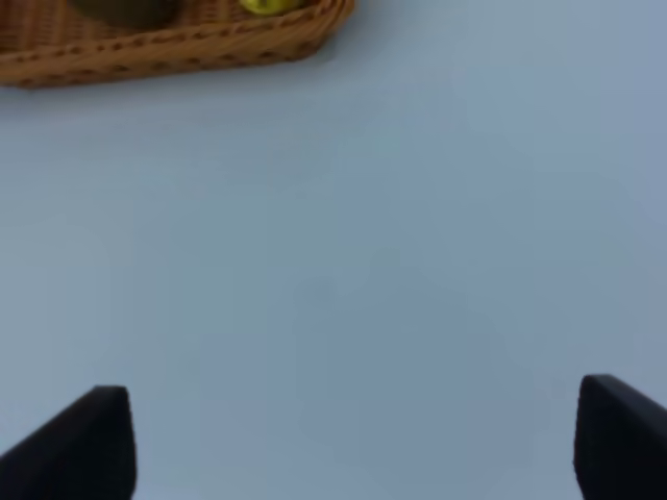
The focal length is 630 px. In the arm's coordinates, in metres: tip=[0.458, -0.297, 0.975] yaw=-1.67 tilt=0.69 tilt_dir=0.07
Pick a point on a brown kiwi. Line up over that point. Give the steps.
Brown kiwi: at (138, 18)
Where the gripper would land: (386, 424)
Offset right in the image: about -0.147 m
Offset up in the image: about 0.248 m
Image right, in the arm's axes = (cos(yaw), sin(yaw)) = (cos(-1.67), sin(-1.67)) = (-0.099, -0.995)
Image up, in the arm's axes = (-sin(yaw), cos(yaw)) = (0.995, -0.099)
Move = offset right * image right + offset up * image up = -0.147 * (-0.099, -0.995) + 0.248 * (0.995, -0.099) = (0.261, 0.122) m
Target = tip + move = (0.458, -0.297) + (0.261, 0.122) = (0.719, -0.175) m
Distance to move = sqrt(0.261^2 + 0.122^2) = 0.288 m
Lined up to begin with (within 0.02 m)? 0.288 >= 0.02, so no
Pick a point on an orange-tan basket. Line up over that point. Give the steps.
Orange-tan basket: at (219, 41)
Where the gripper would land: (386, 424)
Offset right in the image: about -0.085 m
Offset up in the image: about 0.207 m
Image right, in the arm's axes = (cos(yaw), sin(yaw)) = (cos(-1.67), sin(-1.67)) = (-0.099, -0.995)
Image up, in the arm's axes = (-sin(yaw), cos(yaw)) = (0.995, -0.099)
Move = offset right * image right + offset up * image up = -0.085 * (-0.099, -0.995) + 0.207 * (0.995, -0.099) = (0.214, 0.064) m
Target = tip + move = (0.458, -0.297) + (0.214, 0.064) = (0.672, -0.233) m
Distance to move = sqrt(0.214^2 + 0.064^2) = 0.223 m
Lined up to begin with (within 0.02 m)? 0.223 >= 0.02, so no
